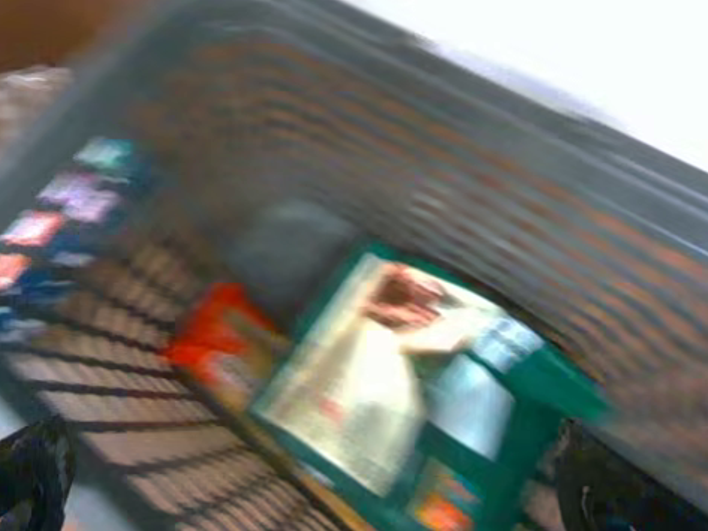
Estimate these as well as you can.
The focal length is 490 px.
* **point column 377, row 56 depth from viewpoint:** 290 mm
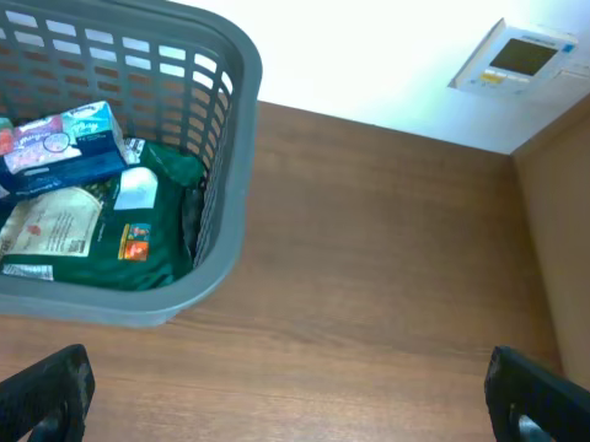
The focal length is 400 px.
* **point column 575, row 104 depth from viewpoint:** 692 mm
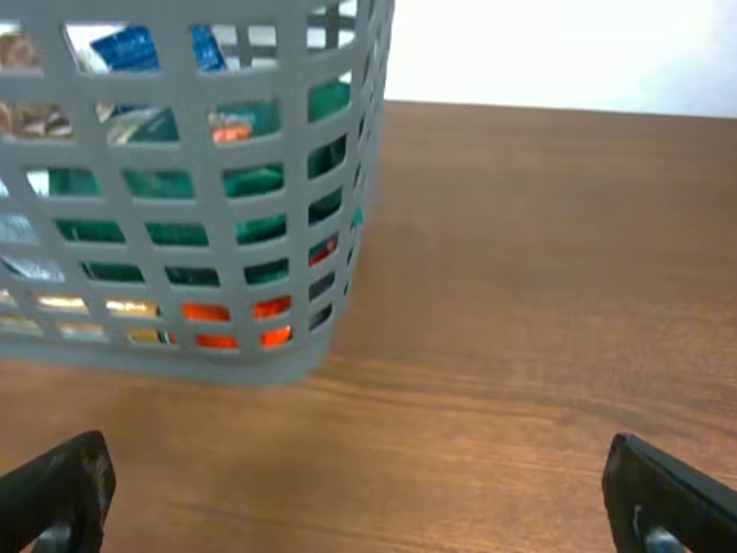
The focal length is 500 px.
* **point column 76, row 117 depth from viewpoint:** 151 mm
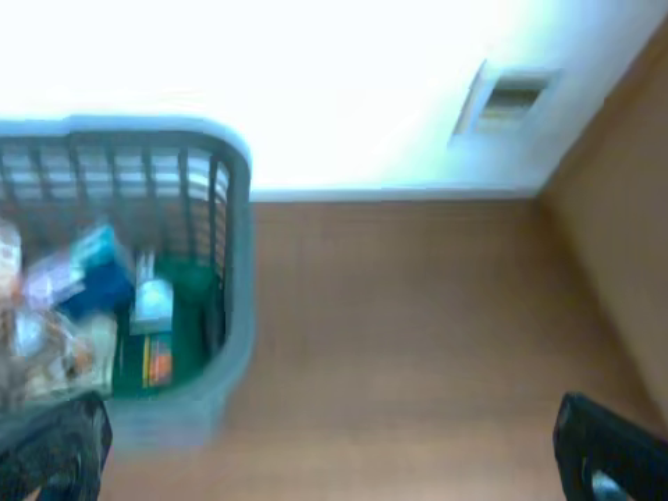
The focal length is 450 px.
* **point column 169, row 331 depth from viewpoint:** 487 mm
